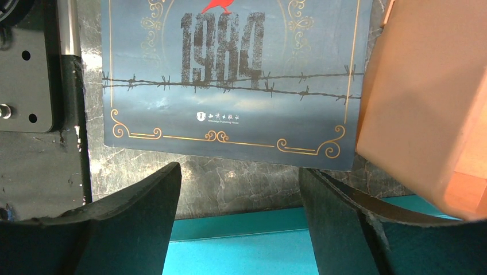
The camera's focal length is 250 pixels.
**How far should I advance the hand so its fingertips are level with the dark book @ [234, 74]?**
approximately 2.7 cm

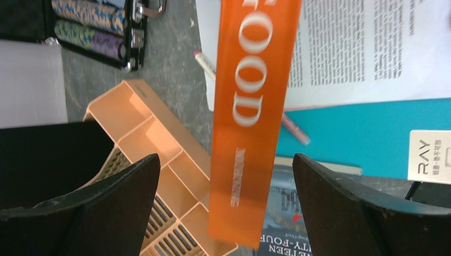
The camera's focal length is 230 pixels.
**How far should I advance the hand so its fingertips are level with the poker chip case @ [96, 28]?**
approximately 31.8 cm

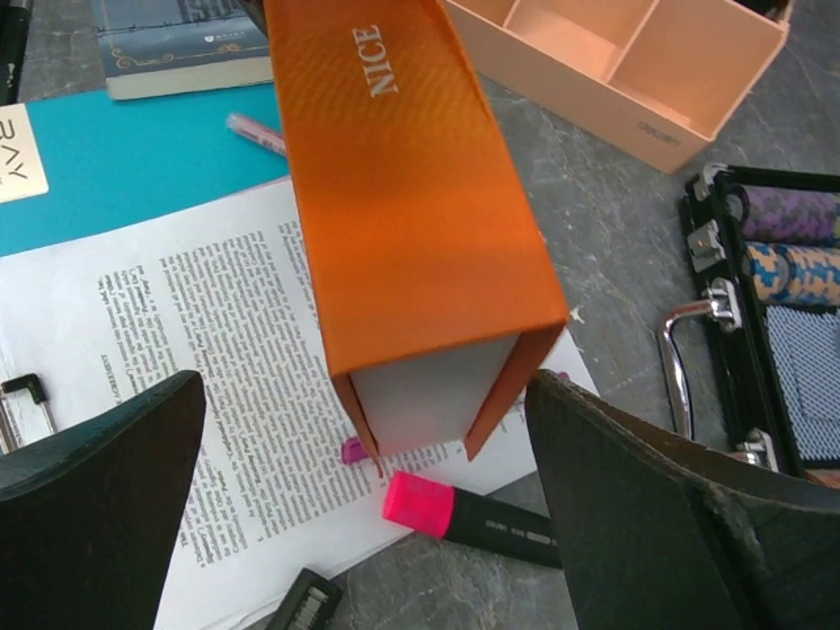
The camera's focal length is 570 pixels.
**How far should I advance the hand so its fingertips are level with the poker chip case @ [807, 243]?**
approximately 19.7 cm

